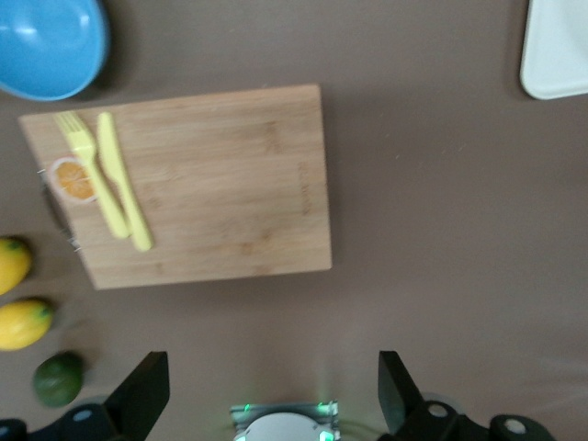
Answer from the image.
Compared with the jaws, the orange seen at x=70, y=179 is off to the left.
Measured left/right from the fingertips, the plate seen at x=53, y=40 sits 0.233 metres left.
In the tool frame, the up-or-down offset from the tool line to the orange seen at x=70, y=179 is 0.093 metres up.
Counting only the direction the gripper points, the orange seen at x=70, y=179 is ahead of the jaw tips by 0.261 metres.
